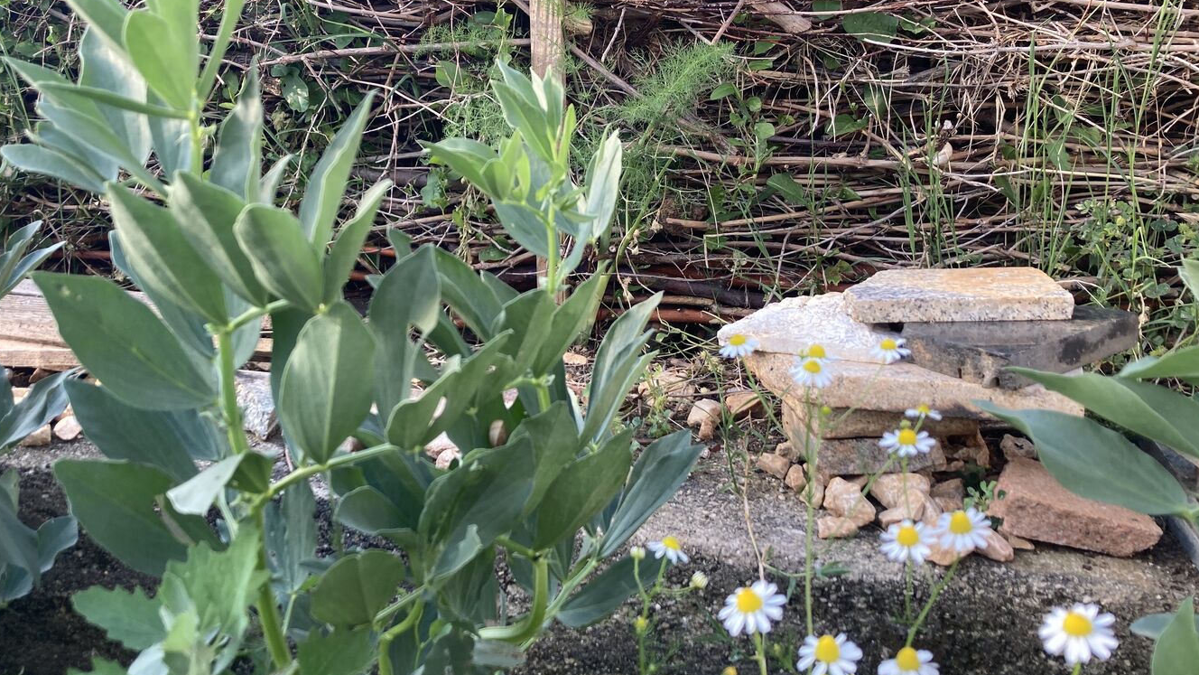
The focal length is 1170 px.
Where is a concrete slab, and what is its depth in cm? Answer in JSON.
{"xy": [898, 389], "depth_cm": 83.1}
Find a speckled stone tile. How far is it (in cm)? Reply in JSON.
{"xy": [959, 295], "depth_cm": 86.1}
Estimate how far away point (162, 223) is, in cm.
38.6
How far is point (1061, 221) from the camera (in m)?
1.055
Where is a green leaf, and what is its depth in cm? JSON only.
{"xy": [1099, 462], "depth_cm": 47.7}
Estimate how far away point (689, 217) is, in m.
1.143
